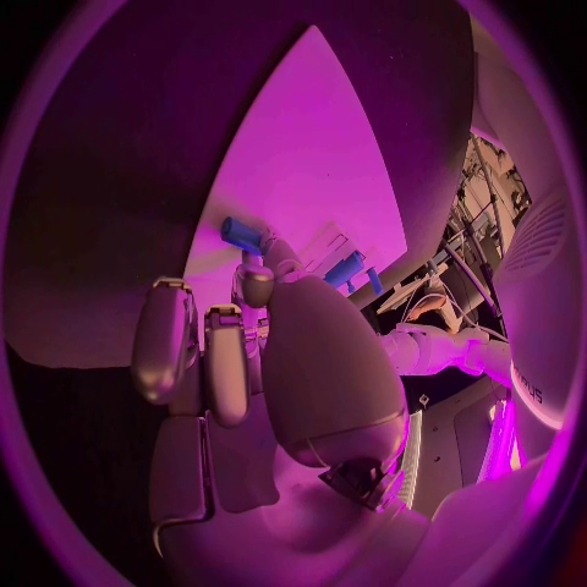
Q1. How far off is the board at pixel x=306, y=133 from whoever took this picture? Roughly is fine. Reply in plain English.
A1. Around 8 cm.

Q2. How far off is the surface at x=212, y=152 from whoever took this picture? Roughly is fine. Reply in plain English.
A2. Around 7 cm.

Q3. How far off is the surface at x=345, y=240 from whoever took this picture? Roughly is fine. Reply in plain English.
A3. Around 16 cm.

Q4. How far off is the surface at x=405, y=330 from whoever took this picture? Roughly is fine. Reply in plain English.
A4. Around 38 cm.

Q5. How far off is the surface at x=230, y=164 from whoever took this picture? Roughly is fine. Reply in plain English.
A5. Around 8 cm.

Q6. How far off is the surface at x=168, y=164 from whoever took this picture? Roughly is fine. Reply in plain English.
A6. Around 6 cm.

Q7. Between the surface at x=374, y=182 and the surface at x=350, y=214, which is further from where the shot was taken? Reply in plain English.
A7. The farther one is the surface at x=350, y=214.

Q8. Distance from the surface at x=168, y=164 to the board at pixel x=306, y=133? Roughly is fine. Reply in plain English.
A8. I get 8 cm.

